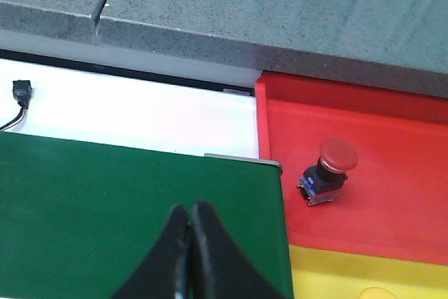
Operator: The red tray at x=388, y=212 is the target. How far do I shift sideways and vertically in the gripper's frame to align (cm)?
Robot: right by 22.0 cm, then down by 17.8 cm
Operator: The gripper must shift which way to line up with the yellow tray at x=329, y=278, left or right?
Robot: right
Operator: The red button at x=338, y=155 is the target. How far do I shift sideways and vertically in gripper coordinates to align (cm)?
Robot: right by 14.5 cm, then down by 9.6 cm
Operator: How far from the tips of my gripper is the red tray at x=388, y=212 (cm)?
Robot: 40.6 cm
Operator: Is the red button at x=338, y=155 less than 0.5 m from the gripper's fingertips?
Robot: yes
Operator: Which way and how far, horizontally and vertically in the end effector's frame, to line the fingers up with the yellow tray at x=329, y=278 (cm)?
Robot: right by 13.3 cm, then down by 20.4 cm
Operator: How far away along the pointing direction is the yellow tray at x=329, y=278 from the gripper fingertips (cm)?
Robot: 21.5 cm
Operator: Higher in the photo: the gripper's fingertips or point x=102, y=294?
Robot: the gripper's fingertips
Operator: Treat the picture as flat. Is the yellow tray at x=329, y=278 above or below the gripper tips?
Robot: below
